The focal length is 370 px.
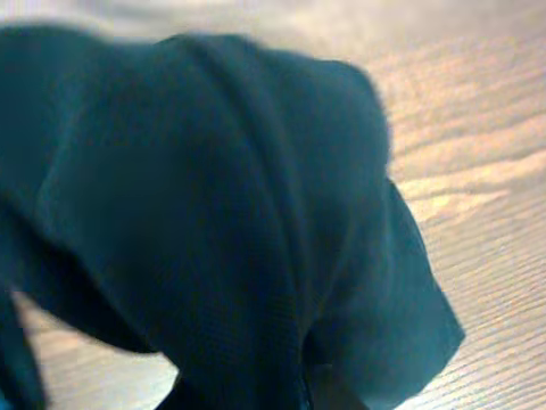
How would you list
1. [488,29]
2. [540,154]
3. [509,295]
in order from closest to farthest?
[509,295], [540,154], [488,29]

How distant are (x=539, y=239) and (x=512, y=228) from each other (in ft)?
0.065

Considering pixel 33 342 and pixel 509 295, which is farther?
pixel 509 295

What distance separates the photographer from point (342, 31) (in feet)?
0.956

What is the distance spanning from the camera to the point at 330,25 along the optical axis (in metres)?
0.292

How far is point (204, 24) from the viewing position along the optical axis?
0.286m

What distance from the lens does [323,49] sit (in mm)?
287

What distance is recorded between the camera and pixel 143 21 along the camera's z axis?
11.18 inches

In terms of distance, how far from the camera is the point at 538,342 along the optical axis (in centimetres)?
24.3

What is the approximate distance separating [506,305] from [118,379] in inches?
10.04

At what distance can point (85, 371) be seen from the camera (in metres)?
0.224

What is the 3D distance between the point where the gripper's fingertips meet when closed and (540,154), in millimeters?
279

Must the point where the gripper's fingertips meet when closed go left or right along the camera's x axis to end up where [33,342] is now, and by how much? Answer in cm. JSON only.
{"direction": "left", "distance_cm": 14.7}

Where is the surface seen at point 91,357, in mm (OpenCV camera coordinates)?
(-114, 95, 226)

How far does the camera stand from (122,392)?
22.2 cm

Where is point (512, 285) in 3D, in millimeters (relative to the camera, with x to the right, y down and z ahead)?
(161, 54, 251)

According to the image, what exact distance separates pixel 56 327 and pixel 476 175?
0.994 feet

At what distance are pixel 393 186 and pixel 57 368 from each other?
24.8cm

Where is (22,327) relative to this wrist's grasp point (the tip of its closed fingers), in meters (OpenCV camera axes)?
(-0.154, 0.043, 0.130)

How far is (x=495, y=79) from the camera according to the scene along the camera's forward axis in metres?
0.288

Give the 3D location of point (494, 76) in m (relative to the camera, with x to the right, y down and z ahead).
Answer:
(0.171, -0.099, 0.289)

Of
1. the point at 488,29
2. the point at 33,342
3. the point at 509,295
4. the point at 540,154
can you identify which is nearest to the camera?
the point at 33,342

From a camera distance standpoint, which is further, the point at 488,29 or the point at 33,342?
the point at 488,29

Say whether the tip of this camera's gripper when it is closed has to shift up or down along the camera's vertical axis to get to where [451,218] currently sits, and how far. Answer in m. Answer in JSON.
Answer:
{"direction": "up", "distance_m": 0.025}

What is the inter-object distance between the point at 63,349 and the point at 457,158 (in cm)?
29.7

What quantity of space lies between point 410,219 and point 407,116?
0.078 m

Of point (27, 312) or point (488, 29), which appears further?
point (488, 29)
